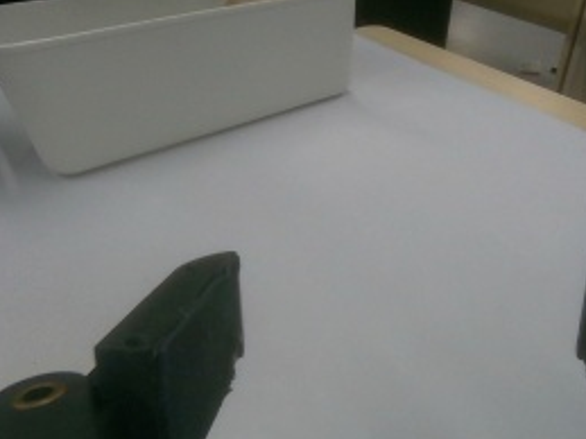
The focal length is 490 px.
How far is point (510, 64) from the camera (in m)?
2.397
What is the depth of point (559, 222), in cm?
31.7
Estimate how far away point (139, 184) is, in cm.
34.4
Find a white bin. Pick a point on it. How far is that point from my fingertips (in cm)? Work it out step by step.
Where the fingertips would meet: at (404, 277), depth ≈ 11.2 cm
White bin: at (134, 69), depth ≈ 33.0 cm
Forward = object depth - fingertip depth = 33.0 - 11.2 = 21.8 cm
Right of the fingertips ≈ -16.5 cm
Down from the fingertips ≈ -12.8 cm
Distance = √(forward² + right² + down²) = √(21.8² + (-16.5)² + (-12.8)²) = 30.2 cm
